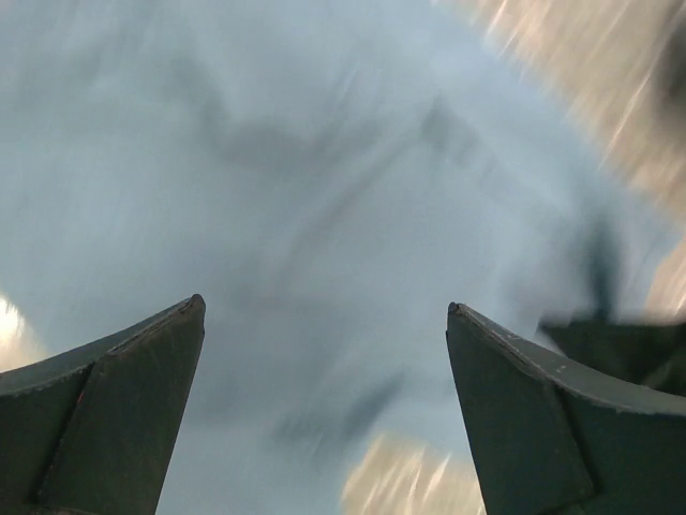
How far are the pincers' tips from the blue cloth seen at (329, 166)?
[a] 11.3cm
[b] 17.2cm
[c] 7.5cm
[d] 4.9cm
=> b
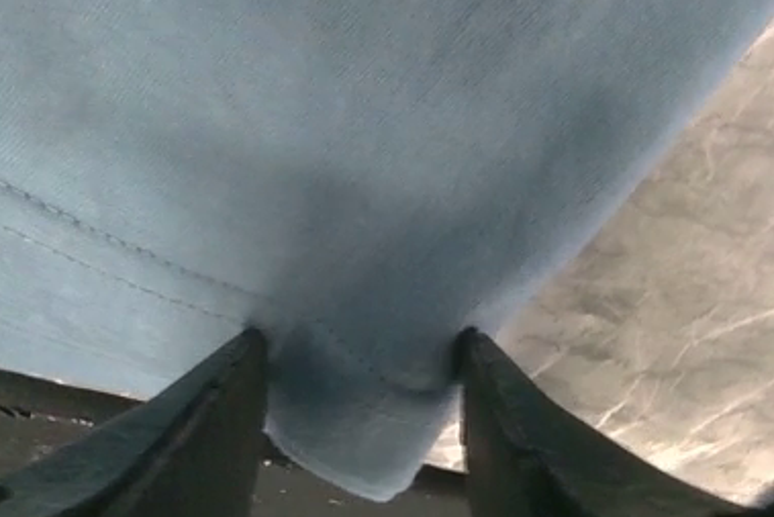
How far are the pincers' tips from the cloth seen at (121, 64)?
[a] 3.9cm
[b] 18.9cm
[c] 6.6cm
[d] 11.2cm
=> c
